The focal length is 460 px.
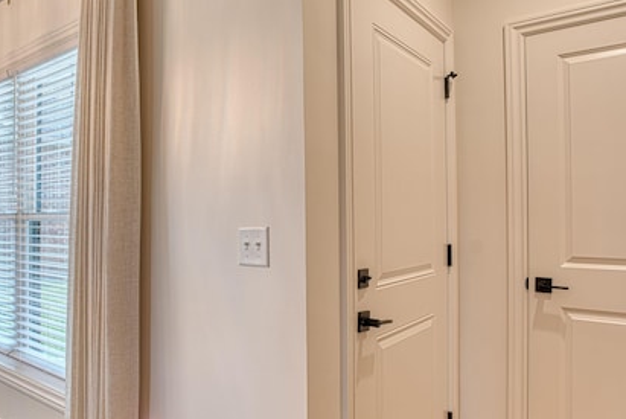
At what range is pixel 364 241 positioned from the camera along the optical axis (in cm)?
165

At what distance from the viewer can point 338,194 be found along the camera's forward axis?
1501 millimetres

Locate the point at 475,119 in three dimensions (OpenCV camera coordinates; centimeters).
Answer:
(79, -44, 238)

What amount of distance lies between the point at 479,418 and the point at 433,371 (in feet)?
1.34

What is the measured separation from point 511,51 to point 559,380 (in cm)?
152

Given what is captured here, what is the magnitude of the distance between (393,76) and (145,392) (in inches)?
62.7

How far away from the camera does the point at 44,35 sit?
217 centimetres

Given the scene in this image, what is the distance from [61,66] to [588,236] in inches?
101

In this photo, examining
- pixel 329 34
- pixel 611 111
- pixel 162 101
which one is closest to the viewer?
pixel 329 34

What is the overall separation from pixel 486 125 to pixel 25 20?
8.04 feet

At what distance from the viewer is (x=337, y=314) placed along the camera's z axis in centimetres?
149

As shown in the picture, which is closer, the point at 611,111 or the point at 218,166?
the point at 218,166

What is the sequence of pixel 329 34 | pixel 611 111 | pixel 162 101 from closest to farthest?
pixel 329 34, pixel 162 101, pixel 611 111

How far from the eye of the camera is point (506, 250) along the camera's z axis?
2289 mm

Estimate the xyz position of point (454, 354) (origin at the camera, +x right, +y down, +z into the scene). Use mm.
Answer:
(689, 721, 2375)

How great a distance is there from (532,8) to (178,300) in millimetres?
2044

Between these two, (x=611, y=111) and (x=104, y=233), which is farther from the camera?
(x=611, y=111)

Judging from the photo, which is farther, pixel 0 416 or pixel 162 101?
pixel 0 416

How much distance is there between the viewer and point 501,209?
2311 millimetres

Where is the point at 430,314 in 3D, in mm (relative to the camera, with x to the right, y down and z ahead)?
(521, 481, 2168)

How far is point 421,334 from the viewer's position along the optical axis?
2.07 metres

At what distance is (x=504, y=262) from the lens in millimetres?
2296

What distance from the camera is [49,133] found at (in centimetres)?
221
